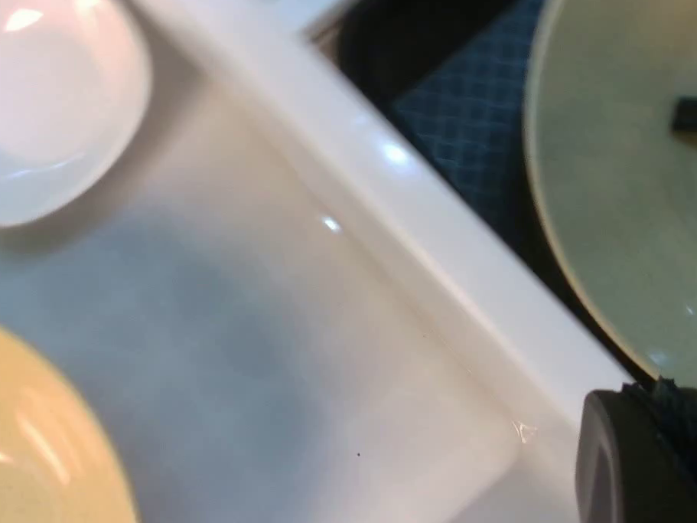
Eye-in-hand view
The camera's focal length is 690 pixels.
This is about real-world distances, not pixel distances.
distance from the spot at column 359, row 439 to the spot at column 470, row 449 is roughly 5cm
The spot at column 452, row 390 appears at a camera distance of 32cm.
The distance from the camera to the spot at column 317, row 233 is 34cm.
